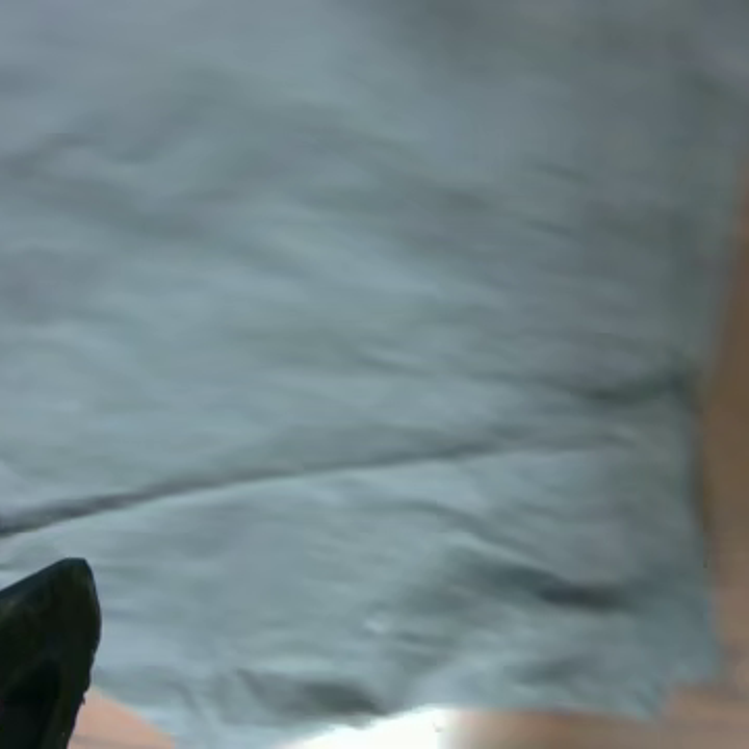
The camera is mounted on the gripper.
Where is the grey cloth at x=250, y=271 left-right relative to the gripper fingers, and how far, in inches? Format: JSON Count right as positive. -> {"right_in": -2.5}
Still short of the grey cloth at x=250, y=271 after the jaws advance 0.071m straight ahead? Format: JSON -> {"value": true}
